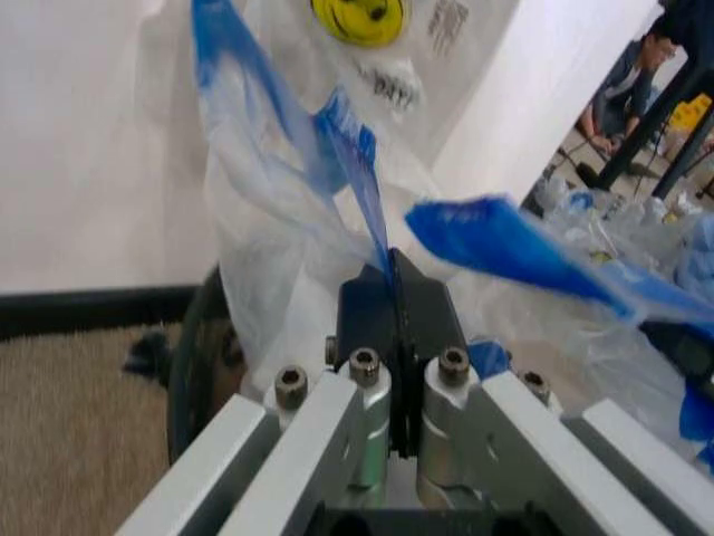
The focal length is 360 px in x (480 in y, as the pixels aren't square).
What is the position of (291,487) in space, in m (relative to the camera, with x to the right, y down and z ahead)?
(-0.011, 0.027, 0.061)

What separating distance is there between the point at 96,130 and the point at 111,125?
0.013 meters

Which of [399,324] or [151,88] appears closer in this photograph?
[399,324]

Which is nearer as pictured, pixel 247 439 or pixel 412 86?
pixel 247 439

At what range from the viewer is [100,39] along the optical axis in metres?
0.290

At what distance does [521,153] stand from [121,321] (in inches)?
25.12

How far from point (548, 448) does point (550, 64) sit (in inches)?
23.17

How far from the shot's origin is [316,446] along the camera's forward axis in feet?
0.223

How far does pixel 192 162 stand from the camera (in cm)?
37.6

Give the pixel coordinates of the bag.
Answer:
[280,257]

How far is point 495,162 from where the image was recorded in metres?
0.612

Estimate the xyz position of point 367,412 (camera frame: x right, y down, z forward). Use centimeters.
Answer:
(0.3, 2.5, 8.7)

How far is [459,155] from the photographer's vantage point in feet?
1.852

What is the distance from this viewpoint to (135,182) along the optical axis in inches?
14.49

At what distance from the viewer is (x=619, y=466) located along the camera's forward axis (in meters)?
0.067

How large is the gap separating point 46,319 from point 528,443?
508mm

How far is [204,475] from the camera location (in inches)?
2.55

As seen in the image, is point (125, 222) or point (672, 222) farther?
point (672, 222)
